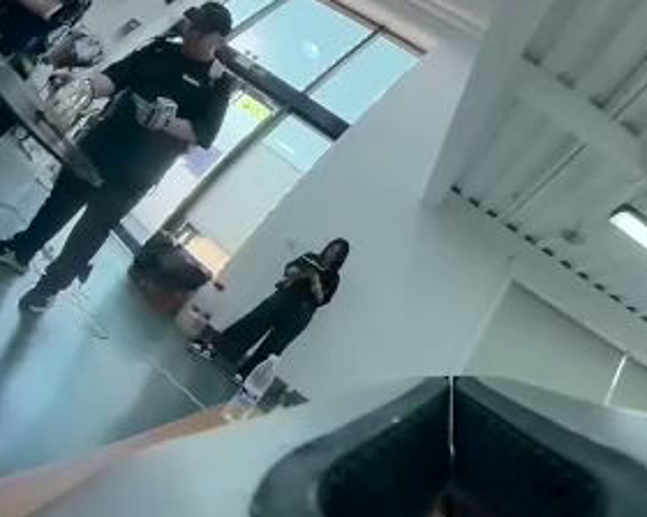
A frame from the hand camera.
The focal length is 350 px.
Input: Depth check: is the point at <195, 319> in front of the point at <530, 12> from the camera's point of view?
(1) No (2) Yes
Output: 1
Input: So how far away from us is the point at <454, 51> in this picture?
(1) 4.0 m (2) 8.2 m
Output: 1
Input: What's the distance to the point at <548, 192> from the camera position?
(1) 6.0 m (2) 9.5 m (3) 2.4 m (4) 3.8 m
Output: 3
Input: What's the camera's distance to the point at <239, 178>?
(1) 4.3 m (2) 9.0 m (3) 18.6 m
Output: 1
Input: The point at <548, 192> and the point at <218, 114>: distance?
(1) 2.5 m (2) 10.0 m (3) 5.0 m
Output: 1
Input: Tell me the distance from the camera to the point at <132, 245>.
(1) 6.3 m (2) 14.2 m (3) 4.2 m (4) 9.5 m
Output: 3
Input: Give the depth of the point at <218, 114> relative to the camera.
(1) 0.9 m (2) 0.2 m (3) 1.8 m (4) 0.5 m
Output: 3
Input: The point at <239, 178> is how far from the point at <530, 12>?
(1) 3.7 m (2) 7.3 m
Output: 1
